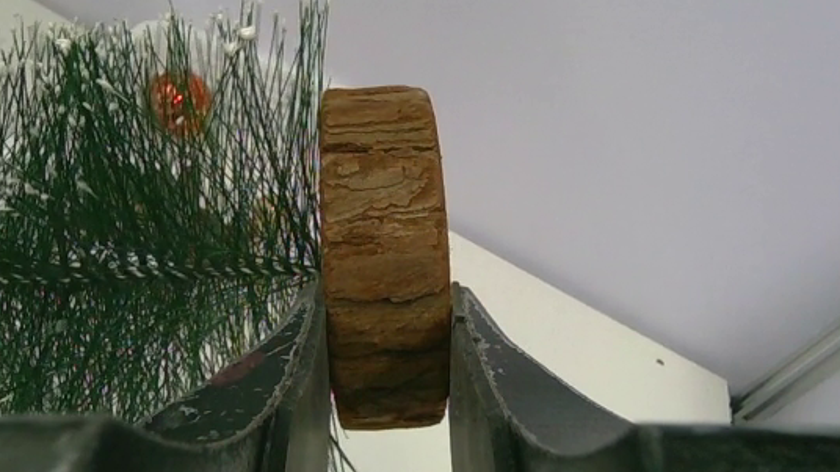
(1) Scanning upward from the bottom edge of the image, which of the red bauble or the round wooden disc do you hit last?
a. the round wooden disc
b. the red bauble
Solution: b. the red bauble
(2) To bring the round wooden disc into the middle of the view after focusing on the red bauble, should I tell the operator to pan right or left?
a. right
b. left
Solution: a. right
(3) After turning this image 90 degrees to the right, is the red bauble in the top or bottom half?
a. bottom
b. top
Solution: b. top
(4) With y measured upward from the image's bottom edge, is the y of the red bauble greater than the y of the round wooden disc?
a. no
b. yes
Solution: b. yes
